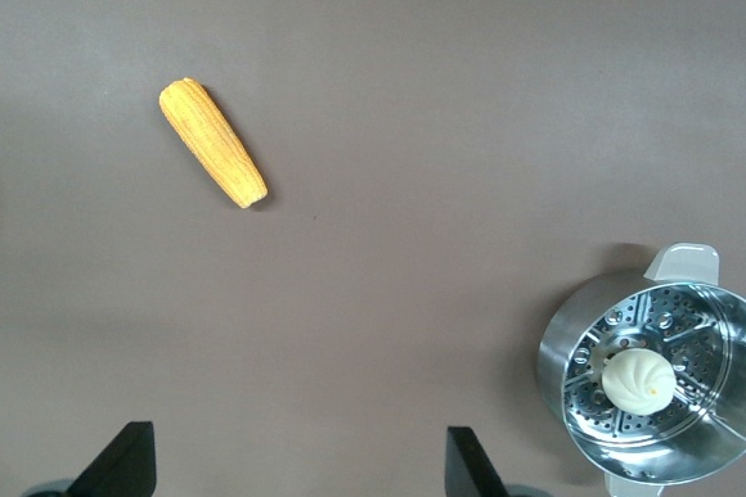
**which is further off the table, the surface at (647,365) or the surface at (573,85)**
the surface at (647,365)

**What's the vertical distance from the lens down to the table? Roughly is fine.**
586 mm

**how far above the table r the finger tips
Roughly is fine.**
438 mm

